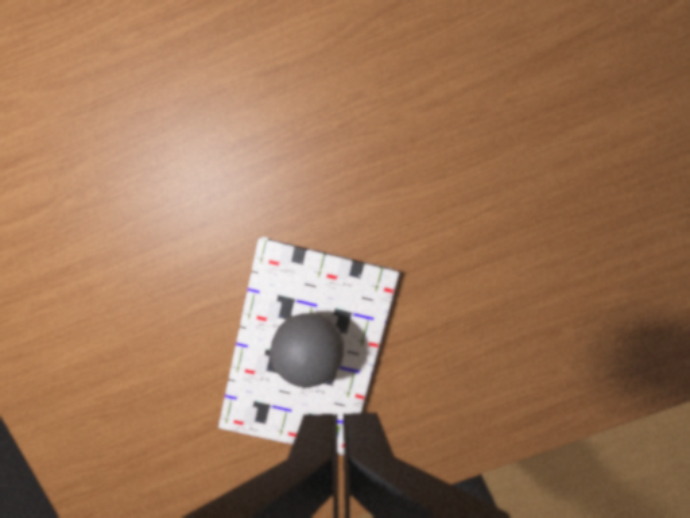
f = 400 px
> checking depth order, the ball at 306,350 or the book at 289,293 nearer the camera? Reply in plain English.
Of the book at 289,293 and the ball at 306,350, the one nearer the lens is the ball.
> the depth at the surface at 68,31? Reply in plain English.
The picture puts the surface at 68,31 at a depth of 36.0 centimeters.
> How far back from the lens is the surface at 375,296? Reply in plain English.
From the lens, the surface at 375,296 is about 38.6 centimeters away.
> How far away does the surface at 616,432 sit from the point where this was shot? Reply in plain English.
In this image, the depth of the surface at 616,432 is roughly 119.9 centimeters.
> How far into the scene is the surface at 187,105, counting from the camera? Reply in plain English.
The distance between the camera and the surface at 187,105 comes out to 37.1 centimeters.
